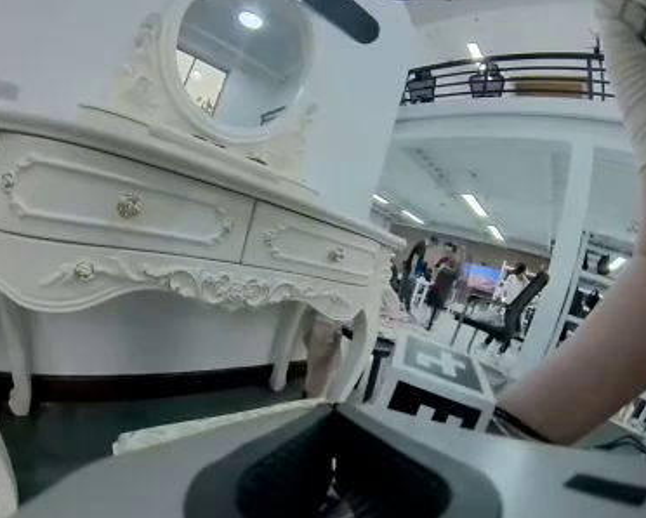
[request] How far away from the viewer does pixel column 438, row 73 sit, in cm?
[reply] 329.9 centimetres
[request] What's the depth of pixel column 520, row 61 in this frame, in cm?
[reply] 242.8 centimetres
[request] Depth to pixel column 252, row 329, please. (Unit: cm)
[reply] 103.1 centimetres
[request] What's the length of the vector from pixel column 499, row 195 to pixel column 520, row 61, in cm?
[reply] 242.4 centimetres
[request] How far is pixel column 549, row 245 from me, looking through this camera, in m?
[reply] 5.241 metres
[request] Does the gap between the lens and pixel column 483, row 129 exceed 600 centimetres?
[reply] No
